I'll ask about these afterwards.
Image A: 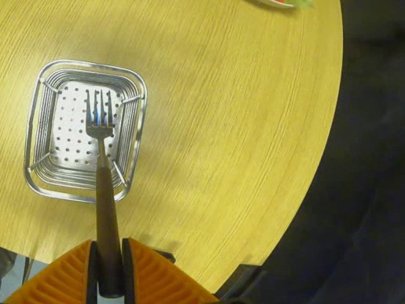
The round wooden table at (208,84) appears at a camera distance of 285 mm.
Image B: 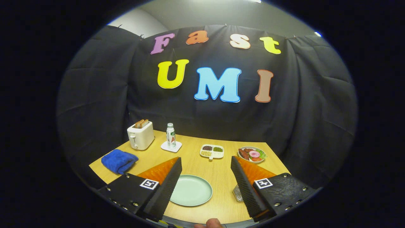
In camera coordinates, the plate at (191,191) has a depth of 329 mm.
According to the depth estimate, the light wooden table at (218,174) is 458 mm from the camera.
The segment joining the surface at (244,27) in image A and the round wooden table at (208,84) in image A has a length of 112 mm.
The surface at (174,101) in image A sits 269 mm from the camera.
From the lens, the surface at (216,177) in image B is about 430 mm away.
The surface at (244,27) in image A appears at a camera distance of 302 mm.
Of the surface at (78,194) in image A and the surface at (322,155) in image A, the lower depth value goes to the surface at (78,194) in image A.
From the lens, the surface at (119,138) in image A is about 251 mm away.
